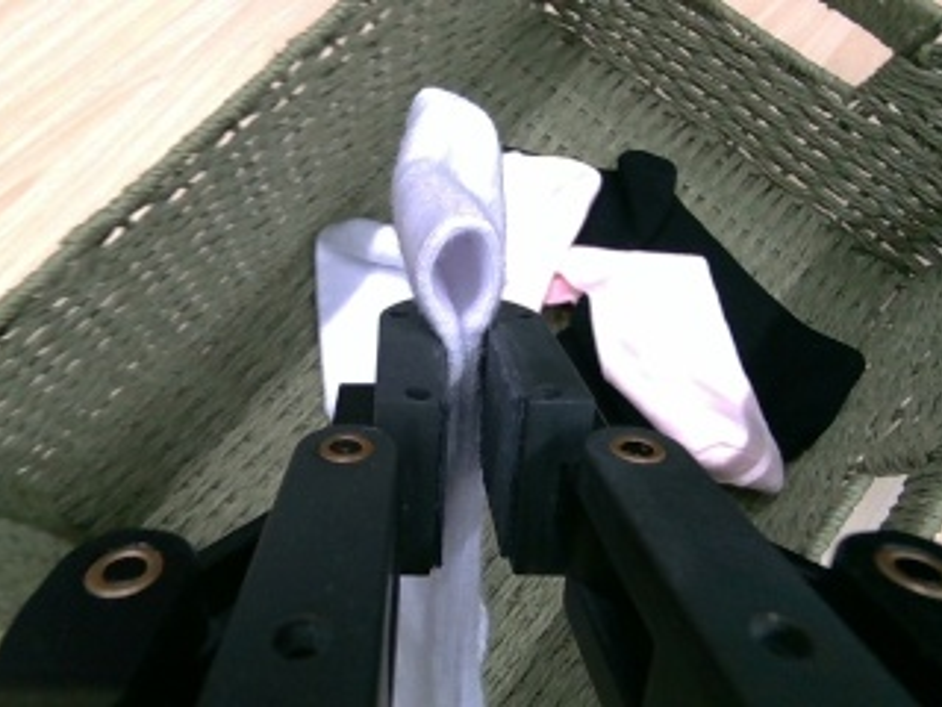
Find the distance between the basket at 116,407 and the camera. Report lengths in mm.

293 millimetres

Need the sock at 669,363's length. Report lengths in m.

0.133 metres

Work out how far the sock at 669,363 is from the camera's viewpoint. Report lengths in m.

0.289 metres

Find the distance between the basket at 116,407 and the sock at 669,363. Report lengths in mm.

253 millimetres

